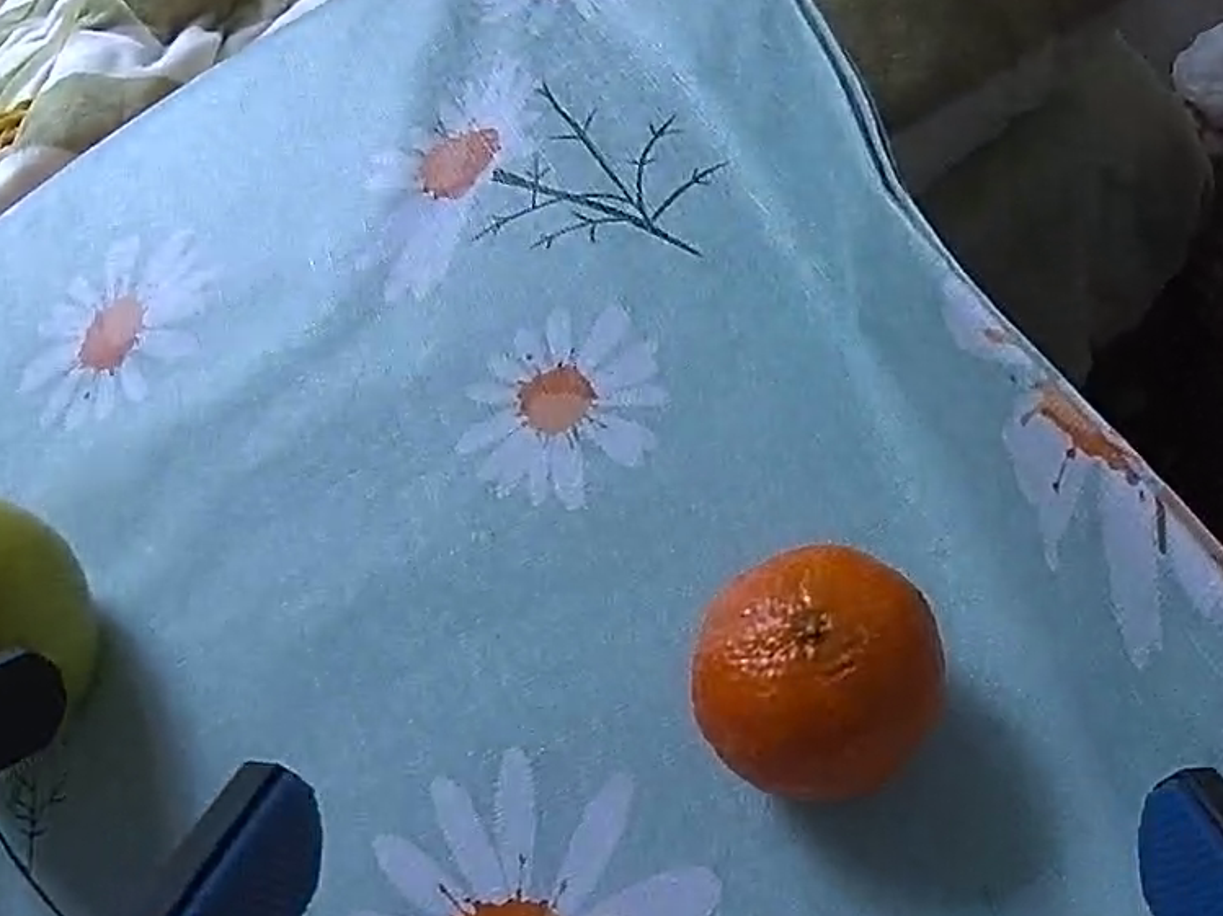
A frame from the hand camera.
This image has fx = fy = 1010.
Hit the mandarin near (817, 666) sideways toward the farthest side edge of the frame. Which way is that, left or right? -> Left
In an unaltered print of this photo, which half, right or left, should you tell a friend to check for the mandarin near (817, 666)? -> Right
